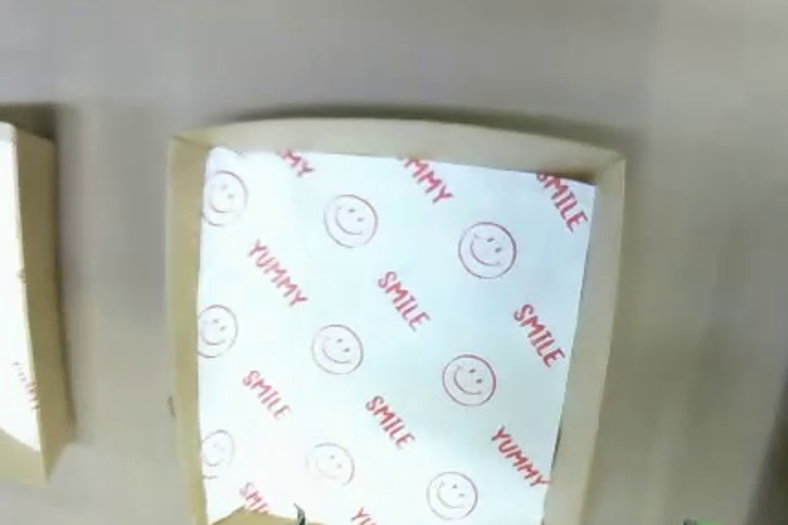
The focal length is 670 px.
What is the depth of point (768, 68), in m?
0.174
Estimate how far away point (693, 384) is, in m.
0.208
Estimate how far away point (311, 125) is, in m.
0.183
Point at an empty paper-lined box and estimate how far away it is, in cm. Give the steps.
Location: (390, 360)
Endpoints: (172, 324), (604, 380)
Size in pixels = √((604 − 172)² + (380 − 324)²) = 436 px
Physical size ≈ 13.9 cm
Depth = focal length × physical size ÷ size in pixels = 670 × 13.9 ÷ 436 = 21.4 cm
